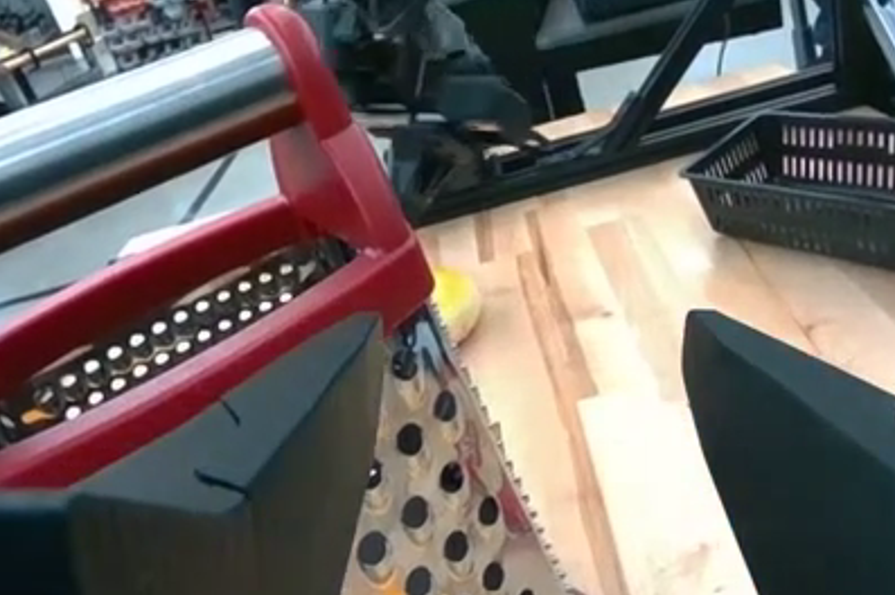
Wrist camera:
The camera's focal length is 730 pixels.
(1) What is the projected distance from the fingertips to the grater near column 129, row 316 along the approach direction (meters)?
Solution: approx. 0.084 m
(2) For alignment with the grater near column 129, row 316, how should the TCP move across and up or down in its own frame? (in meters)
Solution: left by 0.106 m, down by 0.042 m
